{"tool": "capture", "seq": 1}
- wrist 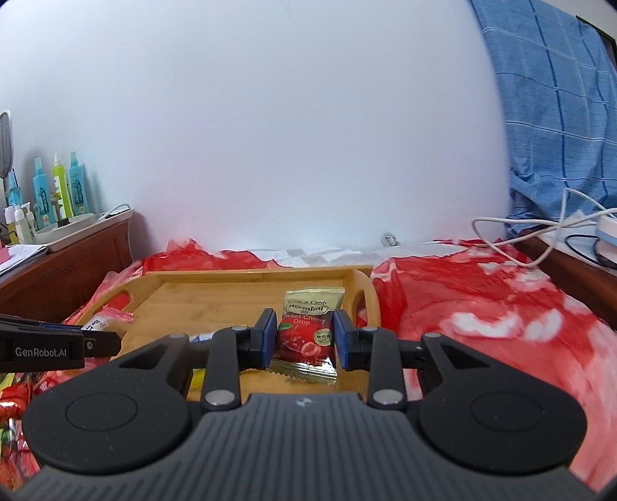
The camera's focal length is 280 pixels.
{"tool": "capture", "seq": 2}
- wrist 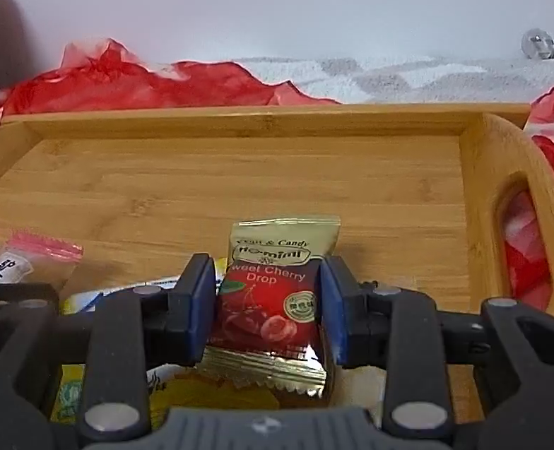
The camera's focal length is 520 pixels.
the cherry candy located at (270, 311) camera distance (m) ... 0.139
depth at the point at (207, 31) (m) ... 0.558
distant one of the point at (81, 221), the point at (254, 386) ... point at (81, 221)
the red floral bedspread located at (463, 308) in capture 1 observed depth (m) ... 0.314
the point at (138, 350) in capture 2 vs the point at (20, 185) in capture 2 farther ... point at (20, 185) in capture 2
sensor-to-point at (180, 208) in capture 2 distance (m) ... 0.274
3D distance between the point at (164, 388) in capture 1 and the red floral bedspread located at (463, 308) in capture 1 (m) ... 0.348
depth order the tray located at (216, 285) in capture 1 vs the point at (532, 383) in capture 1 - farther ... tray located at (216, 285) in capture 1
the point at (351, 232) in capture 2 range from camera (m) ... 0.239
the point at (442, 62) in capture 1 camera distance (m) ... 0.494
